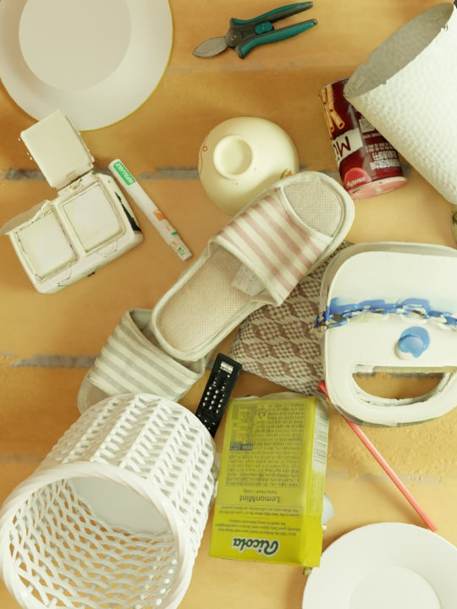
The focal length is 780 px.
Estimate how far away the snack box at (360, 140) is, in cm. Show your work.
Opposite edges: (343, 79), (377, 196)
Actual size ≈ 13.3 cm
Apparent size = √((377 - 343)² + (196 - 79)²) = 122 px
Distance from the camera = focal length × actual size / apparent size = 780 × 13.3 / 122 = 85.0 cm
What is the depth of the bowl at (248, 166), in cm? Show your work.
Opposite edges: (203, 187), (285, 131)
Actual size ≈ 11.1 cm
Apparent size = √((285 - 203)² + (187 - 131)²) = 99 px
Distance from the camera = focal length × actual size / apparent size = 780 × 11.1 / 99 = 87.5 cm
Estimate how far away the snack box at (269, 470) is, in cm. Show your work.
Opposite edges: (284, 393), (264, 562)
Actual size ≈ 18.5 cm
Apparent size = √((284 - 264)² + (562 - 393)²) = 170 px
Distance from the camera = focal length × actual size / apparent size = 780 × 18.5 / 170 = 84.9 cm
